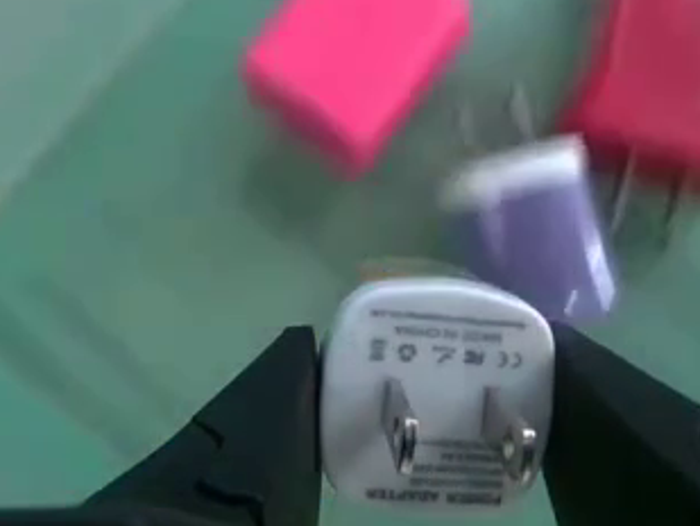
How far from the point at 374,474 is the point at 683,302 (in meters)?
0.118

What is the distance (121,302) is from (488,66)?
0.106m

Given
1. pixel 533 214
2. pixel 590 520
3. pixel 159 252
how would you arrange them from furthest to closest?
pixel 159 252, pixel 533 214, pixel 590 520

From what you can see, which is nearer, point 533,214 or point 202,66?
point 533,214

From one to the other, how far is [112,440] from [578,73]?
0.447 feet

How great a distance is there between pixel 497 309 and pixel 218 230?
9.9cm

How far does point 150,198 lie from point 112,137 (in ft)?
0.059

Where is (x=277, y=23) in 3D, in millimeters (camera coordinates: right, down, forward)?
(-14, -48, 144)

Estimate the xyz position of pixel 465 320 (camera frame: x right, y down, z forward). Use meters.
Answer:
(0.014, 0.007, 0.090)

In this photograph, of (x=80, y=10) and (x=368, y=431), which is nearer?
(x=368, y=431)

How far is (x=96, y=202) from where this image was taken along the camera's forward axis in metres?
0.176

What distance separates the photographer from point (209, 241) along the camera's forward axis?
6.89 inches

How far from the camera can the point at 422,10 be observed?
5.82 inches

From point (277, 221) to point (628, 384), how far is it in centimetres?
10.7

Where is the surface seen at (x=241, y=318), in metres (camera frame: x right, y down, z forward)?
(-0.025, 0.013, 0.173)

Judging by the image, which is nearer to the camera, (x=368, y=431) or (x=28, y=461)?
(x=368, y=431)

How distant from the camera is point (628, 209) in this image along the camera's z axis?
0.178m

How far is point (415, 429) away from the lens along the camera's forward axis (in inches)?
3.28

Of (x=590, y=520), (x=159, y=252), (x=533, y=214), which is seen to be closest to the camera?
(x=590, y=520)

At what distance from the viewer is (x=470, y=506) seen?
91 millimetres

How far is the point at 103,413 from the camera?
0.170 meters

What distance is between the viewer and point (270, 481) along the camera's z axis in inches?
2.60

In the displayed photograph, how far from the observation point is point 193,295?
174 millimetres
